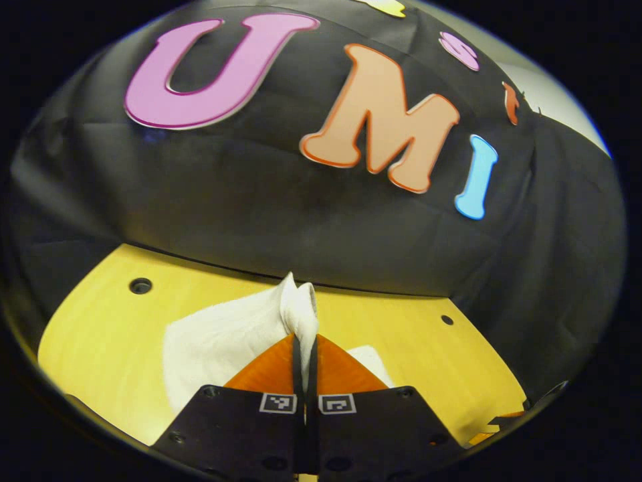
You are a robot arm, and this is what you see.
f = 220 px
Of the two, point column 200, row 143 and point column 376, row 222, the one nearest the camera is point column 200, row 143.
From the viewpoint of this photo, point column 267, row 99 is 252 millimeters away.
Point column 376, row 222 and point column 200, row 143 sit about 376 millimeters from each other.
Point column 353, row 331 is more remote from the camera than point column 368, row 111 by 129 millimeters.
